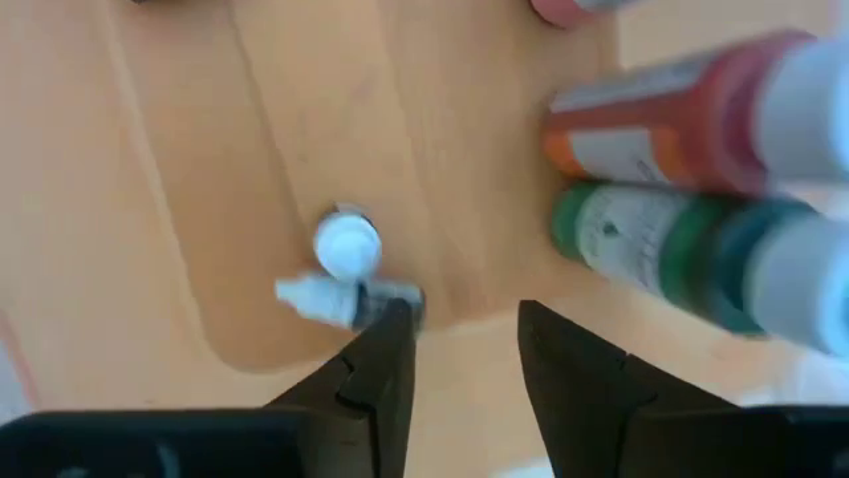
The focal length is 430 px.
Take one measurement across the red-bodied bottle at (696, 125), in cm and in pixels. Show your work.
True size ≈ 3.1 cm
Edge pixels: (696, 55), (696, 189)
Size in the image = 189 − 55 = 134 px
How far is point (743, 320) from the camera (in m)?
0.095
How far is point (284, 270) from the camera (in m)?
0.153
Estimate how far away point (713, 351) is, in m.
0.208
